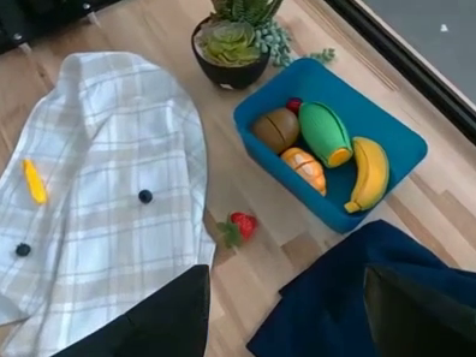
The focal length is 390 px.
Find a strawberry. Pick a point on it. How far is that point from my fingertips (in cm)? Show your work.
Where the fingertips would meet: at (293, 280), depth ≈ 10.9 cm
Strawberry: at (238, 228), depth ≈ 41.9 cm
Ahead = object depth - fingertip depth = 41.9 - 10.9 = 31.0 cm
Right of the fingertips ≈ -2.8 cm
Down from the fingertips ≈ -0.2 cm
Total distance = √(ahead² + right² + down²) = √(31.0² + (-2.8)² + (-0.2)²) = 31.1 cm
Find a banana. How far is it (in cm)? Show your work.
Position in the image: (372, 160)
Opposite edges: (357, 175), (388, 179)
Apparent size = √((388 - 357)² + (179 - 175)²) = 31 px
Physical size ≈ 3.4 cm
Distance from the camera = focal length · physical size / apparent size = 390 · 3.4 / 31 = 42.8 cm
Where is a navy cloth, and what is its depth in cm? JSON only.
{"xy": [310, 343], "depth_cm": 39.1}
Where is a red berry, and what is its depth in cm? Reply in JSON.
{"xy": [293, 103], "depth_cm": 48.9}
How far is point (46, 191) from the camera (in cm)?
47.1
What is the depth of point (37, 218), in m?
0.460
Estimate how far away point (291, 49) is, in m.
0.551
